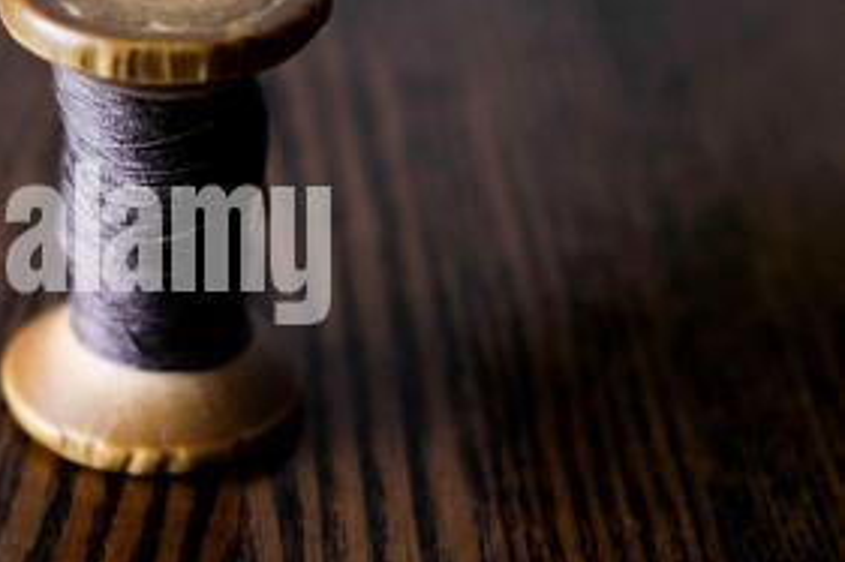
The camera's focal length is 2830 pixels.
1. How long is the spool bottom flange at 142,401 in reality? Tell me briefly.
The object referred to as the spool bottom flange at 142,401 is roughly 1.0 inches long.
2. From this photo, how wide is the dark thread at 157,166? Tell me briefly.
A gripper closing on the dark thread at 157,166 needs an opening of about 0.6 inches.
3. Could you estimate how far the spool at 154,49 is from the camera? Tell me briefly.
The spool at 154,49 sits 8.5 inches from the camera.
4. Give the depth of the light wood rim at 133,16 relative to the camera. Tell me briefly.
The camera sees the light wood rim at 133,16 at a depth of 8.6 inches.
